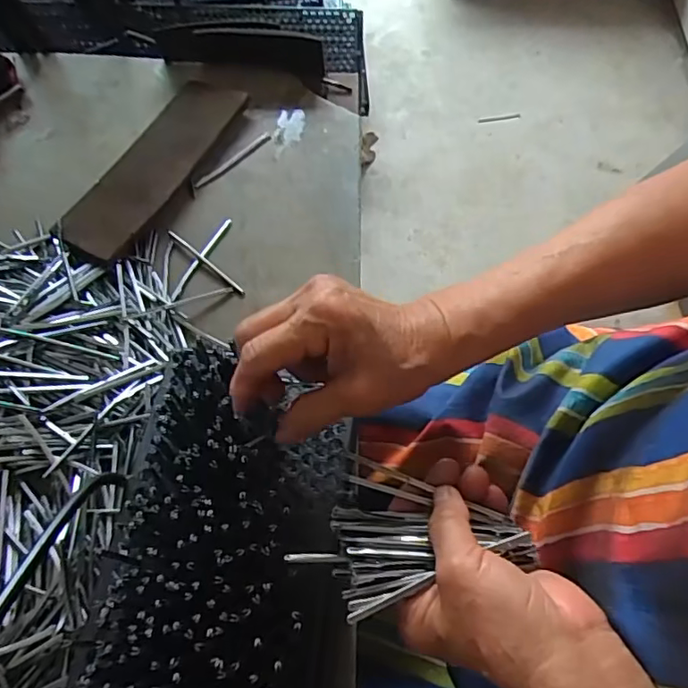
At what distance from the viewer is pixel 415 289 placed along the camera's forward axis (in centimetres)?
113.3

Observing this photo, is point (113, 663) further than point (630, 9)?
No

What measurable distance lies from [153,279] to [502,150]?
3.380 feet

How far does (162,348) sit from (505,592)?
0.35 metres

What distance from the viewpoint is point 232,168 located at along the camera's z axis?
1.992 ft

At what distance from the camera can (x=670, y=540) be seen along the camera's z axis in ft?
0.83

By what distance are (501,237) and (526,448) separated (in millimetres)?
847

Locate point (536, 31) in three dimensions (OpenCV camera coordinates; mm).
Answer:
(507, -822, 1495)

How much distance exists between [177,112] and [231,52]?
0.331ft

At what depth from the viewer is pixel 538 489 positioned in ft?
1.38

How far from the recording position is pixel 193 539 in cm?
31.7

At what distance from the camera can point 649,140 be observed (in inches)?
50.77

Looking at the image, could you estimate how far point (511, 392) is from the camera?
1.494ft

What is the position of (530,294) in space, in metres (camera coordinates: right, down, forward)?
(0.106, -0.028, 0.322)

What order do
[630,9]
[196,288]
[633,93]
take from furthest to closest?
[630,9], [633,93], [196,288]

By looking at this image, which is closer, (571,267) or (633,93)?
(571,267)

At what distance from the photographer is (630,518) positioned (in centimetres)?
29.0

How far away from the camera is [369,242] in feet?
3.91

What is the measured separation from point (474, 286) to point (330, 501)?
0.540ft

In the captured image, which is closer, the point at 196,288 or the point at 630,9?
the point at 196,288

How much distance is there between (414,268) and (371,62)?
641 mm

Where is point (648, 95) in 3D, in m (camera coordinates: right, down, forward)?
(0.719, -0.588, 1.343)

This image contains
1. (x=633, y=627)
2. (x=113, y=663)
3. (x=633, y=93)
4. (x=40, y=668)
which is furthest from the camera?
(x=633, y=93)
